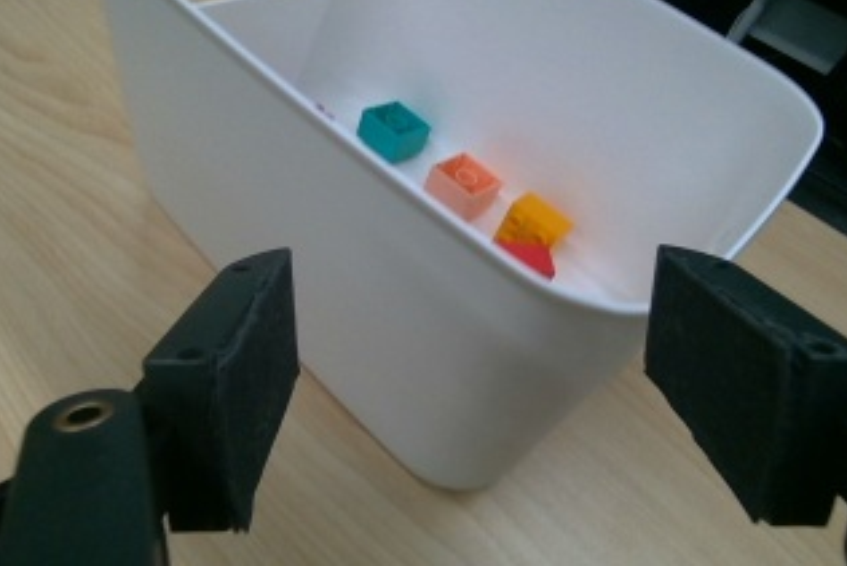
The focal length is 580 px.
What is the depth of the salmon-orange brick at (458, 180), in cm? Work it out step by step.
Actual span: about 3.6 cm
Edges: (442, 164), (486, 207)
Span in the image = sqrt((486 - 442)^2 + (207 - 164)^2) = 62 px
Distance = focal length * actual span / span in the image = 580 * 3.6 / 62 = 33.7 cm
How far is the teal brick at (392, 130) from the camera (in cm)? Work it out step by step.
Actual span: about 4.1 cm
Edges: (370, 107), (417, 155)
Span in the image = sqrt((417 - 370)^2 + (155 - 107)^2) = 67 px
Distance = focal length * actual span / span in the image = 580 * 4.1 / 67 = 35.5 cm
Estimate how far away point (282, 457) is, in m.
0.237
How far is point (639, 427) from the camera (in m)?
0.284
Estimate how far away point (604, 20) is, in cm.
27.2
